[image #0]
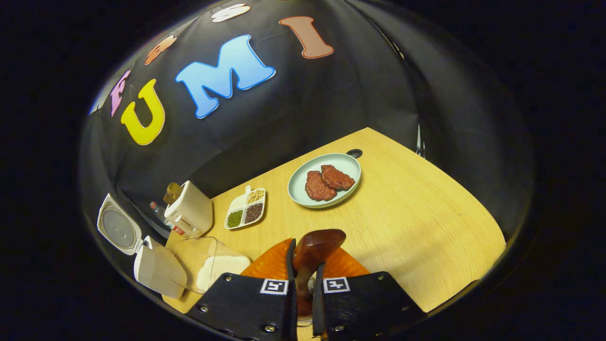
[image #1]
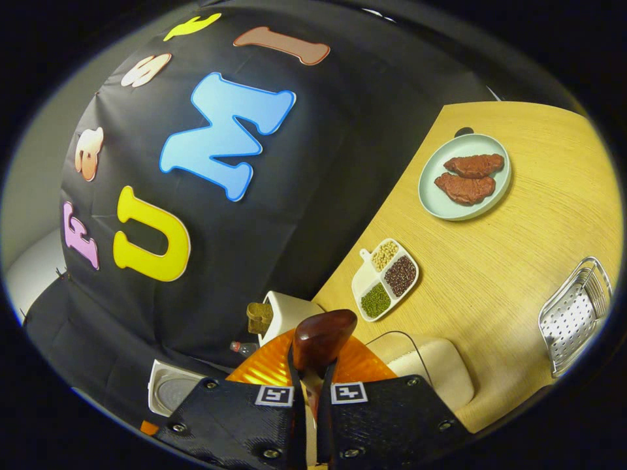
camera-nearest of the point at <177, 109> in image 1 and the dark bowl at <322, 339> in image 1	dark bowl at <322, 339> in image 1
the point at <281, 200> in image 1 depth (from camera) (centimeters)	54
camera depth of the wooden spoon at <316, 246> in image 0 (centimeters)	8
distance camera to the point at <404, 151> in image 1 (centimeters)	51
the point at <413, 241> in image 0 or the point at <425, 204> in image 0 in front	point at <413, 241> in image 0
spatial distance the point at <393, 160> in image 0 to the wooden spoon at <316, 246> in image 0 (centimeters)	37
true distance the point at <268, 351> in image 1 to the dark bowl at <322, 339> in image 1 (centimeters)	4
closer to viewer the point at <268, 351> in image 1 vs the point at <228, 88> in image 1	point at <268, 351> in image 1
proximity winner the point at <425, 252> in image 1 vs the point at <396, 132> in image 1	point at <425, 252> in image 1
